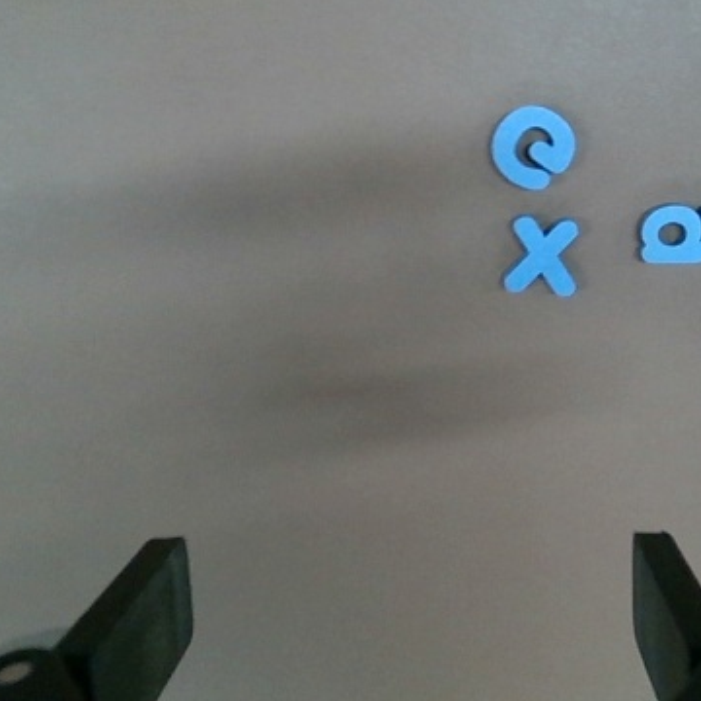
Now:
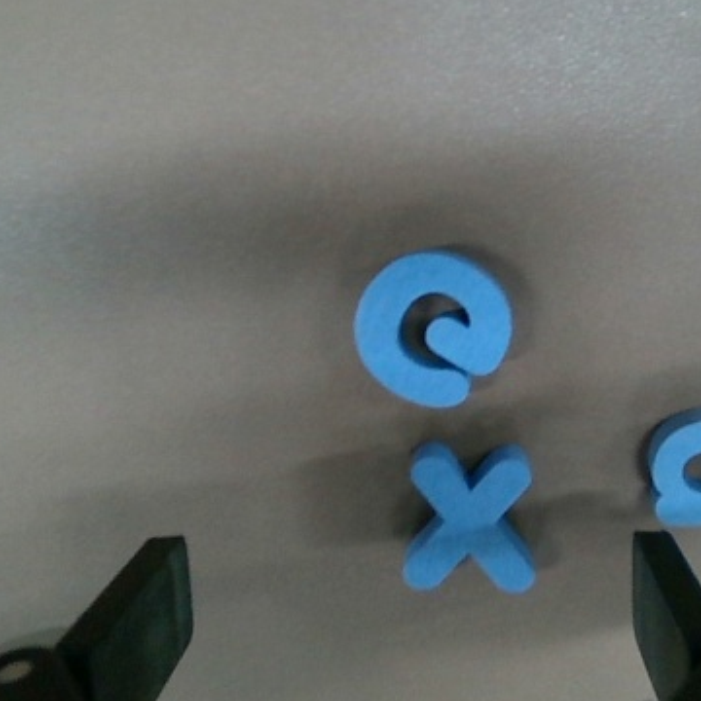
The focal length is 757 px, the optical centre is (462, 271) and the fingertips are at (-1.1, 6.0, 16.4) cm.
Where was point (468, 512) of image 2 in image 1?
[543, 248]
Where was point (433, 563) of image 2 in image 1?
[521, 278]
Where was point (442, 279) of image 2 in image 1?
[541, 120]
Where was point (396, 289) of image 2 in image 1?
[515, 124]
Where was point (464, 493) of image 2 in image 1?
[541, 238]
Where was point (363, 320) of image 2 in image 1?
[496, 141]
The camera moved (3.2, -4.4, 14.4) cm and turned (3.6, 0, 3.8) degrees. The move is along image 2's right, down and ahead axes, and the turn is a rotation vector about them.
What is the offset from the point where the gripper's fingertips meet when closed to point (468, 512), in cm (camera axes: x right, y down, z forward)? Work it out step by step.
Match in image 1: (543, 248)
Lens distortion: small
Corrected for the turn = (543, 248) rotated by (-3.6, 0, -3.8) degrees = (543, 290)
Parallax in y = 290 - 512 = -222 px
Pixels from centre = 290 - 271 = 19 px
Depth = (focal length * move down - pixels from centre * move ahead) / parallax = (757 * (-4.4) - 19 * 14.4) / (-222) = (-3330.8 - 273.6) / (-222) = -3604.4 / (-222) = 16.2 cm
Right of the camera = (x - centre x) * depth / focal length = (468 - 462) * 16.2 / 757 = 0.1 cm
Down from the camera = (y - centre y) * depth / focal length = (512 - 271) * 16.2 / 757 = 5.2 cm
From the fingertips = (right, down, depth) - fingertips = (0.1, 5.2, 16.2) - (-1.1, 6.0, 16.4) = (1.2, -0.8, -0.2) cm
Between the fingers? yes
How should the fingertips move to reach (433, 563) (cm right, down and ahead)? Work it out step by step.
Match in image 1: (521, 278)
Lens distortion: small
Corrected for the turn = (521, 278) rotated by (-3.6, 0, -3.8) degrees = (523, 322)
Parallax in y = 322 - 563 = -241 px
Pixels from centre = 322 - 271 = 51 px
Depth = (focal length * move down - pixels from centre * move ahead) / parallax = (757 * (-4.4) - 51 * 14.4) / (-241) = (-3330.8 - 734.4) / (-241) = -4065.2 / (-241) = 16.9 cm
Right of the camera = (x - centre x) * depth / focal length = (433 - 462) * 16.9 / 757 = -0.6 cm
Down from the camera = (y - centre y) * depth / focal length = (563 - 271) * 16.9 / 757 = 6.5 cm
From the fingertips = (right, down, depth) - fingertips = (-0.6, 6.5, 16.9) - (-1.1, 6.0, 16.4) = (0.5, 0.5, 0.5) cm
Between the fingers? yes
